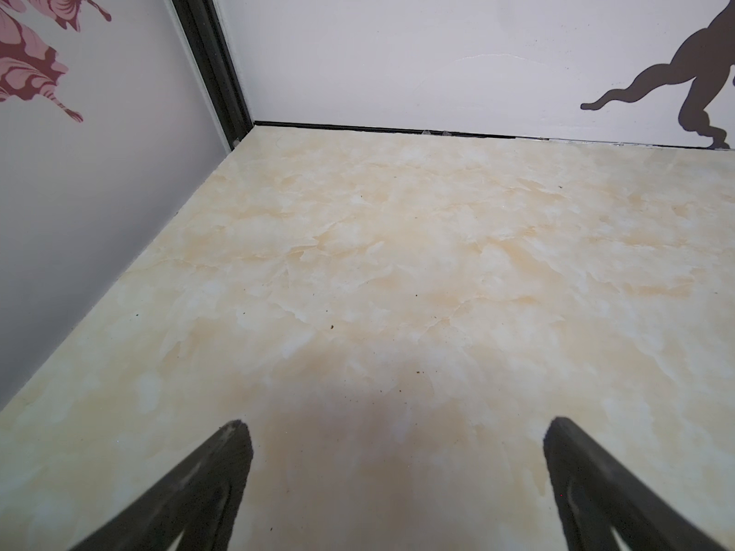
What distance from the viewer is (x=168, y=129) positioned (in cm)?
37.0

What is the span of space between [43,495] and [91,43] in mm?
327

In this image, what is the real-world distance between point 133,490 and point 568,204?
364mm

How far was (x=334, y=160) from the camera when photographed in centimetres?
34.4

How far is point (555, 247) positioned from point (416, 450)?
18.8 cm

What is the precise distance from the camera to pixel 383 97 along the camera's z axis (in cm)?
39.8

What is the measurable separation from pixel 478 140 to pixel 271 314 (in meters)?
0.304

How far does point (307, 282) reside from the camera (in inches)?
9.27

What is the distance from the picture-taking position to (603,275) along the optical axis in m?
0.222

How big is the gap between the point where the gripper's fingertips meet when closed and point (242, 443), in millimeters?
46

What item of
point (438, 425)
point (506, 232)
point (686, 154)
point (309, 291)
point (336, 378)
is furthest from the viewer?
point (686, 154)

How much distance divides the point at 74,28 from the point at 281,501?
376mm

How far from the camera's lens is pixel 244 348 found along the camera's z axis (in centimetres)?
20.4

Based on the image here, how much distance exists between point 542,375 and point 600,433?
37mm

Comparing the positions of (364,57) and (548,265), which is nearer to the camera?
(548,265)

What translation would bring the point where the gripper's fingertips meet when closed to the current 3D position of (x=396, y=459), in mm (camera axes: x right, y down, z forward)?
(7, 40, 61)

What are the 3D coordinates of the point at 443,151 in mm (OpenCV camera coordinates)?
(89, -134, 347)

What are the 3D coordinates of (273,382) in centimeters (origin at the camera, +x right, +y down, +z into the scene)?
(-5.5, 5.9, 18.9)

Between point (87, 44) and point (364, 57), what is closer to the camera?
point (87, 44)

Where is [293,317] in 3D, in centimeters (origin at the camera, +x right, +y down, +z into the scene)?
(-4.9, 2.7, 21.6)

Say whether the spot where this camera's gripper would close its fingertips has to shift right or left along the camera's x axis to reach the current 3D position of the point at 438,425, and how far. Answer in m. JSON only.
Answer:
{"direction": "right", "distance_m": 0.030}

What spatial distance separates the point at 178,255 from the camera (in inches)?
10.37

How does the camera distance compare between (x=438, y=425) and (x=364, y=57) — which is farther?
(x=364, y=57)

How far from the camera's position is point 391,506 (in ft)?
0.479

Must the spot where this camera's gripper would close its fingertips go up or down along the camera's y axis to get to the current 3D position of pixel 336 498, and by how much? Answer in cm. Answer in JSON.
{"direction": "down", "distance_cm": 5.1}

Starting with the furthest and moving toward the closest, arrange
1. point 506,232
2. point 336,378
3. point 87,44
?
point 87,44 > point 506,232 > point 336,378

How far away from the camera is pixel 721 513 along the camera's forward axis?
0.131m
